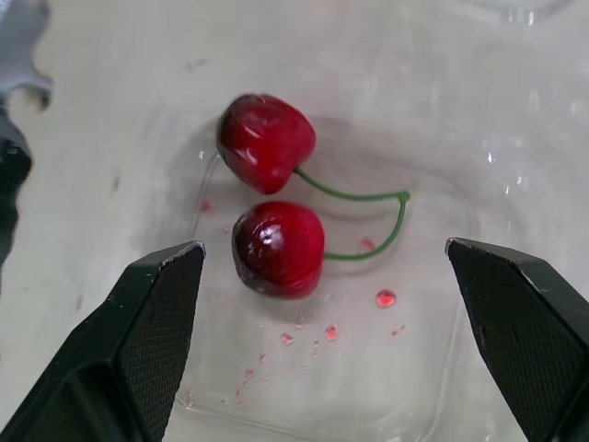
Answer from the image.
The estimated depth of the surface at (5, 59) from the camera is 0.12 m.
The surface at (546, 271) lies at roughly 0.07 m from the camera.
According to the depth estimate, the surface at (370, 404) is 0.12 m from the camera.
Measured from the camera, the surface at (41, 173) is 0.12 m away.
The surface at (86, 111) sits 0.13 m from the camera.
